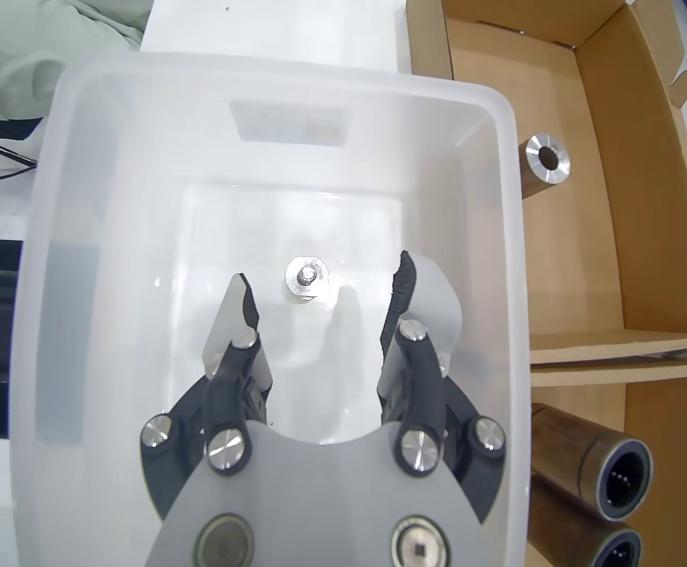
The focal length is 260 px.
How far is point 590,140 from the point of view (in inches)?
9.47

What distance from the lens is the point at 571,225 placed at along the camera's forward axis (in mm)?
224

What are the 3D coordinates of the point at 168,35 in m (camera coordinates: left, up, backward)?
(0.144, 0.202, -0.202)

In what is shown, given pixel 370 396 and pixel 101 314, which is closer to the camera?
pixel 101 314

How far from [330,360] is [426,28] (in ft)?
0.844

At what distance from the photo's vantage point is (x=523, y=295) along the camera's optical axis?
0.349 ft

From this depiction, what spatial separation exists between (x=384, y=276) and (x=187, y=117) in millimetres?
158

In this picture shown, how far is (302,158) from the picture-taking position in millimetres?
165

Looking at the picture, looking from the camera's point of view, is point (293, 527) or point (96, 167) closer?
point (293, 527)

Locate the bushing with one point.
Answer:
(547, 161)

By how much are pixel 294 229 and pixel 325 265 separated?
3.6 centimetres

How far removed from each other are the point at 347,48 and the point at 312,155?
0.478ft

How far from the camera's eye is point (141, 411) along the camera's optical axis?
0.168 meters

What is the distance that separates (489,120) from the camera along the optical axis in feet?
0.387

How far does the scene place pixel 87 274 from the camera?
0.399ft

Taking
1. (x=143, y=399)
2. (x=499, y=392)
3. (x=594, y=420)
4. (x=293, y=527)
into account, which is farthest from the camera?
(x=594, y=420)

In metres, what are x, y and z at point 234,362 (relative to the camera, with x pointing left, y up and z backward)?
(0.032, -0.027, -0.079)

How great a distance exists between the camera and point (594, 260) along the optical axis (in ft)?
0.728

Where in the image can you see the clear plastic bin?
[269,80]
